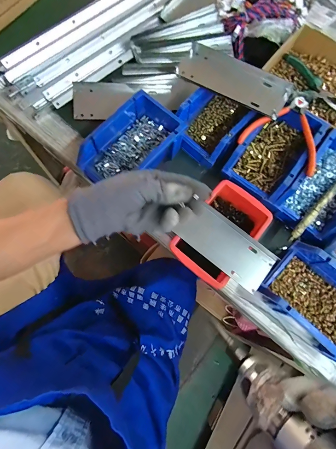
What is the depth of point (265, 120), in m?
0.411
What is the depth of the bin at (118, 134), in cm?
43.0
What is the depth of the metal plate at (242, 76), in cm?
43.2
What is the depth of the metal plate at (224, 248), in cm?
38.5
